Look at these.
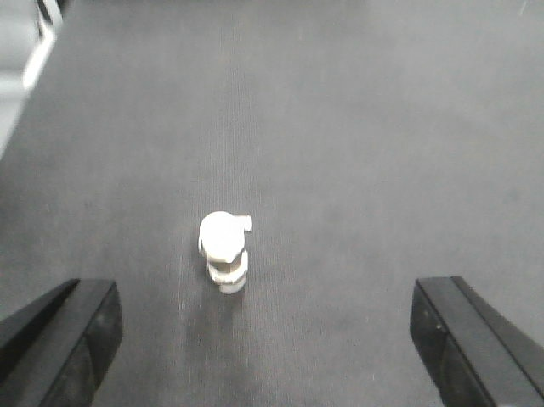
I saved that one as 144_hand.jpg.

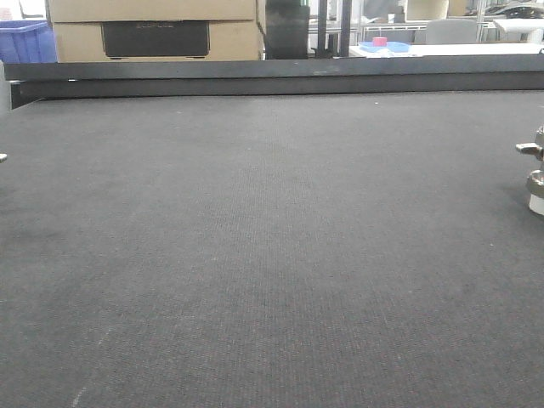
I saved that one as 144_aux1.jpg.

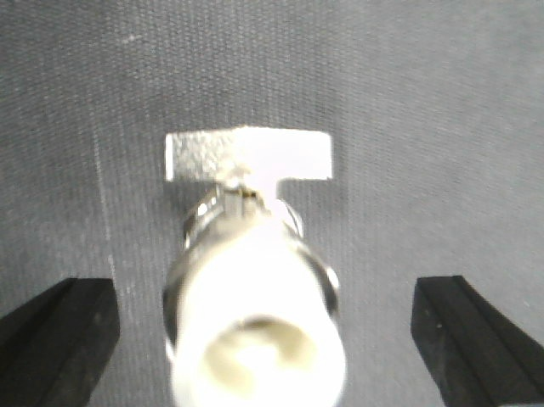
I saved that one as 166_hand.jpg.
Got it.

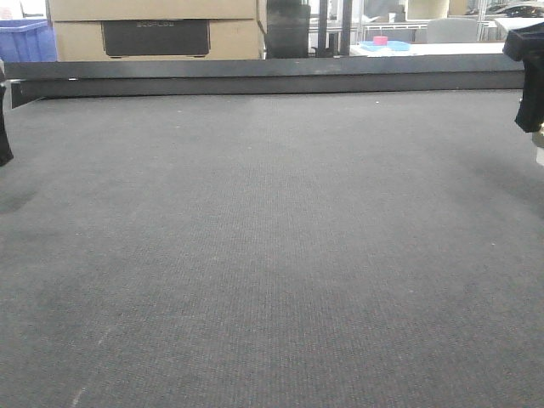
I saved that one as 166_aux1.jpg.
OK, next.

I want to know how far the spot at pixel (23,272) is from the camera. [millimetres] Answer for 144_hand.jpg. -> 444
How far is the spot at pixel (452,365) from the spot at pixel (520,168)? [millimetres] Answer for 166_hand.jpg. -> 122
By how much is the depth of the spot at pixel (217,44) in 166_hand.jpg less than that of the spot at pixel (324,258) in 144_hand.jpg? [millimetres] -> 294
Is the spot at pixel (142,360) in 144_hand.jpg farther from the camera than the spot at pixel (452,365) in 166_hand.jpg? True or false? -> true
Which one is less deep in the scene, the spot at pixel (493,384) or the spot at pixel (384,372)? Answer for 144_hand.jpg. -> spot at pixel (493,384)
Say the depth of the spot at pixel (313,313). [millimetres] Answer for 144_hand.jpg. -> 409
